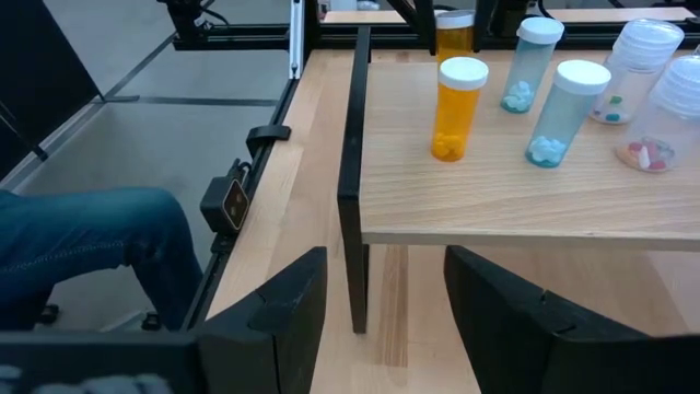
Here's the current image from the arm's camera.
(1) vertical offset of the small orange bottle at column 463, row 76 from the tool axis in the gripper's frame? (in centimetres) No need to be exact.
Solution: Move 5 centimetres up.
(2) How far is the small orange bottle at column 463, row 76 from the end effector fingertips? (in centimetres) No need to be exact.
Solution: 13 centimetres, roughly.
